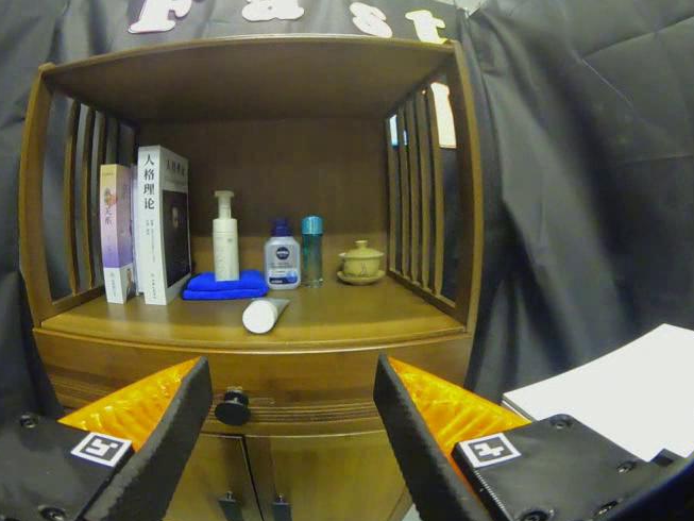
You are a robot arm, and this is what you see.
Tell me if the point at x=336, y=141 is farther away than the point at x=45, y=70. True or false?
True.
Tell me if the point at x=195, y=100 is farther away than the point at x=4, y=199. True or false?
False.
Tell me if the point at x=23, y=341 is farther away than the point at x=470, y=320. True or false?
True.
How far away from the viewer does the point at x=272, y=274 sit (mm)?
584 mm.
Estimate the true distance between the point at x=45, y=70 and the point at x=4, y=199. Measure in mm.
620 mm.
